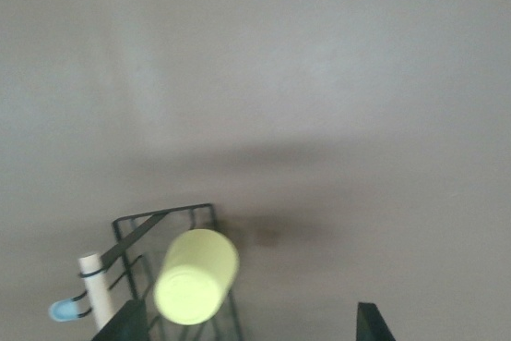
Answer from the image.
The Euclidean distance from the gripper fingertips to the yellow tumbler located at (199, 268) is 15 cm.
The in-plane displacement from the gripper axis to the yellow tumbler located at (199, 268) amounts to 6 cm to the left and 3 cm down.
